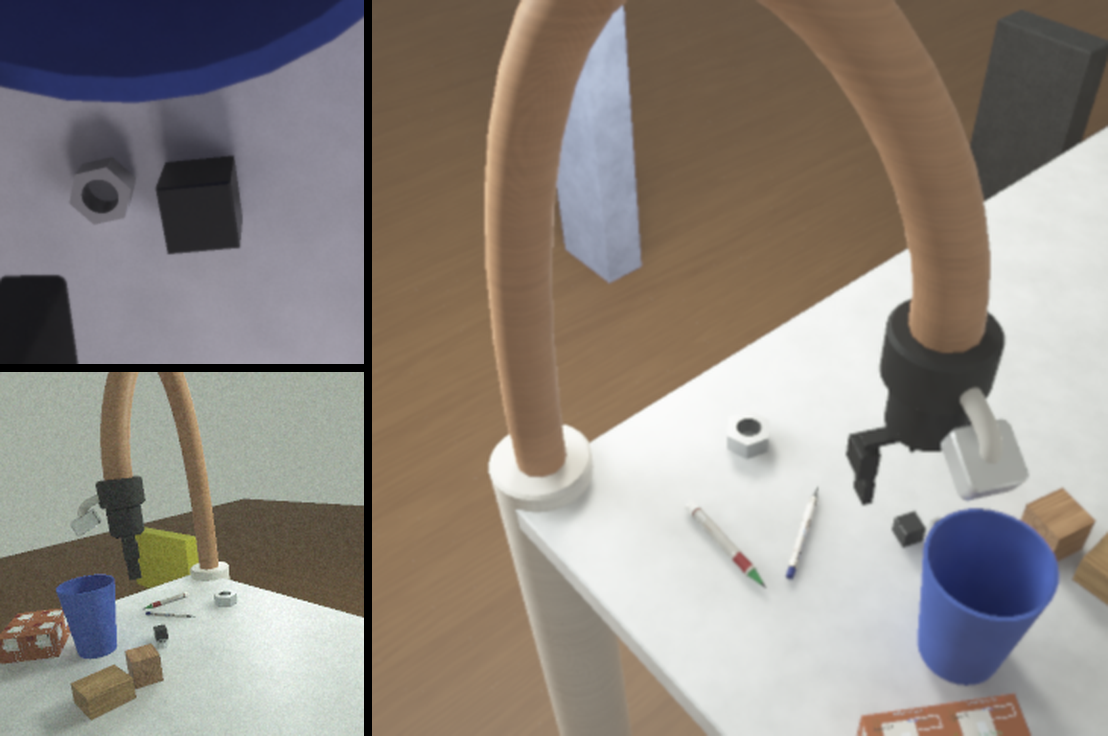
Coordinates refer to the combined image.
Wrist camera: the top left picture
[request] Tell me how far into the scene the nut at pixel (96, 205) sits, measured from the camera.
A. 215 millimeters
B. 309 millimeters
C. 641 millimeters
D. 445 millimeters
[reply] A
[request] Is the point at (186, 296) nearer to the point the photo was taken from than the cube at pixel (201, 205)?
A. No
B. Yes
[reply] A
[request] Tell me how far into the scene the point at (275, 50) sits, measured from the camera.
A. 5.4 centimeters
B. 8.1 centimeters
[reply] B
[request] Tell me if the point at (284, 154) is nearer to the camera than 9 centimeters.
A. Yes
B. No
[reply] B
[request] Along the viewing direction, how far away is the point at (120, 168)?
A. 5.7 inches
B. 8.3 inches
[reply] B
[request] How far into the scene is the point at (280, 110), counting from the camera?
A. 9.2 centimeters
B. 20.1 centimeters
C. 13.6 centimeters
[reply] B
